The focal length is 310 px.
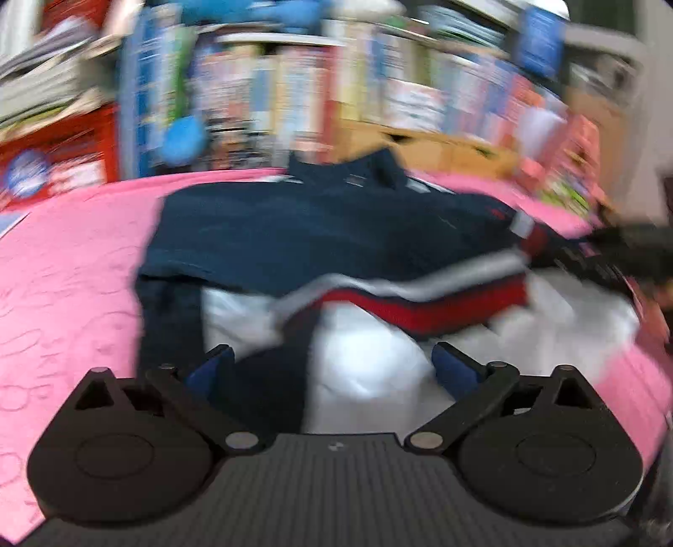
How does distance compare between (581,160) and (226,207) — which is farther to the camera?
(581,160)

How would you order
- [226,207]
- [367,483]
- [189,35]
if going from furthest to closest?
[189,35] > [226,207] > [367,483]

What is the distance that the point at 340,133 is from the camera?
1.669ft

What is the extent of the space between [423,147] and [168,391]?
60.6 centimetres

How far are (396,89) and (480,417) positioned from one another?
1.857 feet

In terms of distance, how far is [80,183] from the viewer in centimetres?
35.0

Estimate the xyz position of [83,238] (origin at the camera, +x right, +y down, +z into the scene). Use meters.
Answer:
(-0.277, -0.037, 0.261)

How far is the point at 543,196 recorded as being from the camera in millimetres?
549

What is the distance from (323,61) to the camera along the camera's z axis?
442 mm

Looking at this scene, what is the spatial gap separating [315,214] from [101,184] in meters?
0.359

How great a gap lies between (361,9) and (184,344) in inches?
24.33

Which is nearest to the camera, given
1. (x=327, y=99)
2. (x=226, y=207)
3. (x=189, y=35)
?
(x=226, y=207)

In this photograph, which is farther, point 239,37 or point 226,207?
point 239,37

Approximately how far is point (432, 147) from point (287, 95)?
0.299 metres

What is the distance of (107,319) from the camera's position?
0.578 feet

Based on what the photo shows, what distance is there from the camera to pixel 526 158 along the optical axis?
24.22 inches

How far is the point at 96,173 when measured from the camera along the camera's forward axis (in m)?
0.356

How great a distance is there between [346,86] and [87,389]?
23.86 inches

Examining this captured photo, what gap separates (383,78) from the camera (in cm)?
53.3

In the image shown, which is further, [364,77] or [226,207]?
[364,77]

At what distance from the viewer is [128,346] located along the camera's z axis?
6.38 inches

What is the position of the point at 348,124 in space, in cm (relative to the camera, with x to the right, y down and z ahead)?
(2.3, -25.8, 50.6)

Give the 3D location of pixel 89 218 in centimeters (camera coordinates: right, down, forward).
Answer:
(-30.7, -6.7, 29.9)
